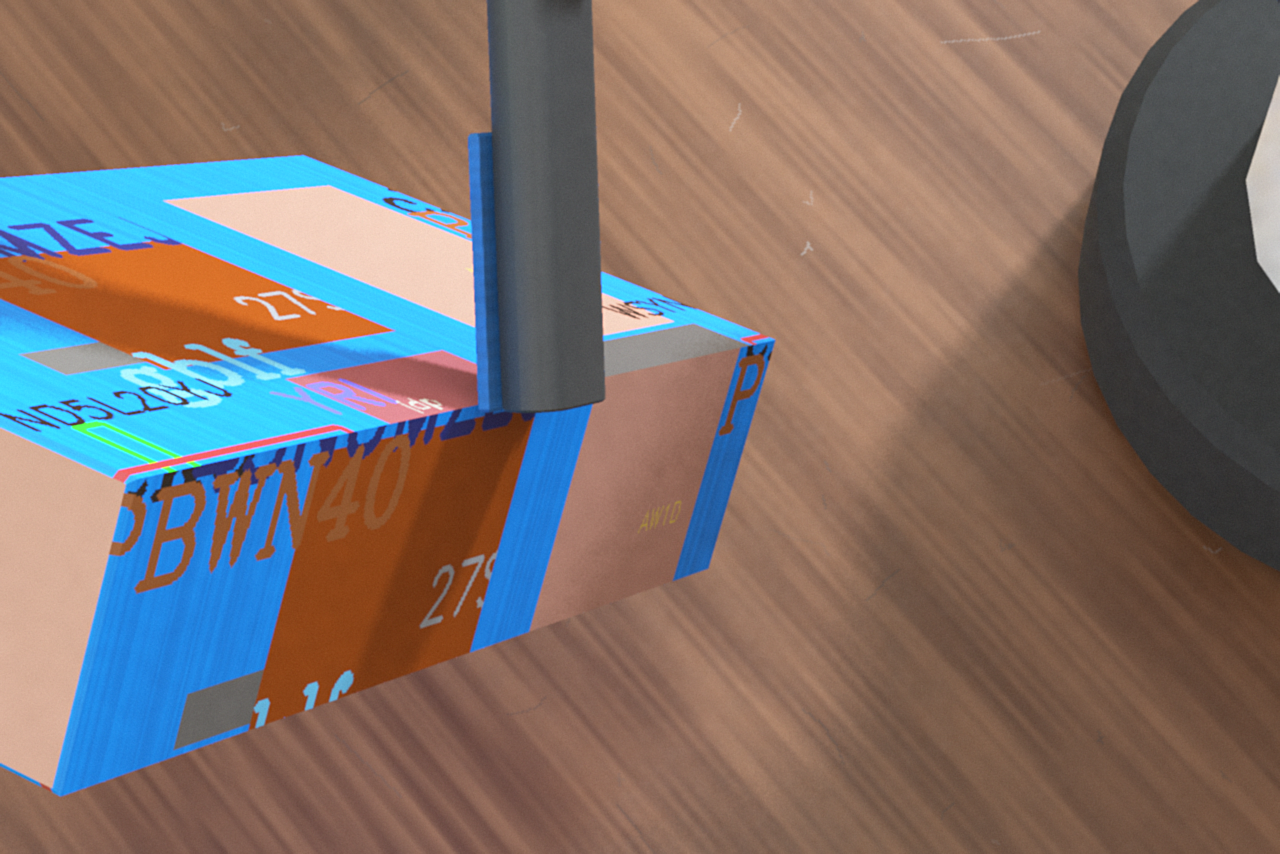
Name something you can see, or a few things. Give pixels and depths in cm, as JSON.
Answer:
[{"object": "box", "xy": [304, 457], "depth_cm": 37.7}]

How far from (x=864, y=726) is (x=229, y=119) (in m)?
0.162

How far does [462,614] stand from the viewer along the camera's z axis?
42.9 centimetres

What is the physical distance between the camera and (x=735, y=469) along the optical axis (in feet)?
1.627

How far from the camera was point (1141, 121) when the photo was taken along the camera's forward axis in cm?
55.0

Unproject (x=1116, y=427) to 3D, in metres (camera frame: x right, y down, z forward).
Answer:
(0.082, 0.000, 0.564)

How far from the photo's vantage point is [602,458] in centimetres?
45.1

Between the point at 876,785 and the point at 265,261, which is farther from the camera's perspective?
the point at 876,785

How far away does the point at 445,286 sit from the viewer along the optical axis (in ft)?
1.531

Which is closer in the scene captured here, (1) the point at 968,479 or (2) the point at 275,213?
(2) the point at 275,213

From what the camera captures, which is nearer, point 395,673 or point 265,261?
point 395,673

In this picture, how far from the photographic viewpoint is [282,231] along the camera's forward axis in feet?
1.547

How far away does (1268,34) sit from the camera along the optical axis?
0.557m

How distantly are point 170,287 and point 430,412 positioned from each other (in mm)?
45

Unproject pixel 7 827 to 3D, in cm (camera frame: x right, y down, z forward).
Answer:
(-10.3, 6.6, 53.5)

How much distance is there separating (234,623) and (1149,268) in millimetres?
213

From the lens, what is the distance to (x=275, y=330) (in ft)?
1.374

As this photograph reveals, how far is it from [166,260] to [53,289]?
3.1cm
